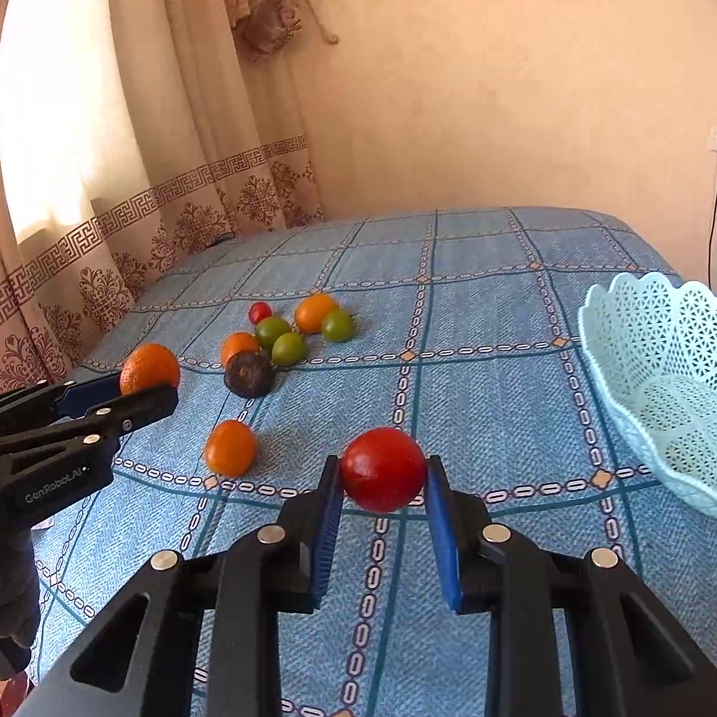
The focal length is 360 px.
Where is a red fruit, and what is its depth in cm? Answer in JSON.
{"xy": [382, 468], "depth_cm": 10.9}
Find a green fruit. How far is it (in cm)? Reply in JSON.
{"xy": [337, 328], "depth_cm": 33.0}
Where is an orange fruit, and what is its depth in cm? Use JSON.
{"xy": [230, 449], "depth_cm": 23.0}
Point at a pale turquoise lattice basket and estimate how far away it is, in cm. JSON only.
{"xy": [654, 352], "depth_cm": 22.6}
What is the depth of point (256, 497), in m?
0.226
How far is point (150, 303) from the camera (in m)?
0.499
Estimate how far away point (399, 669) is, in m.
0.134
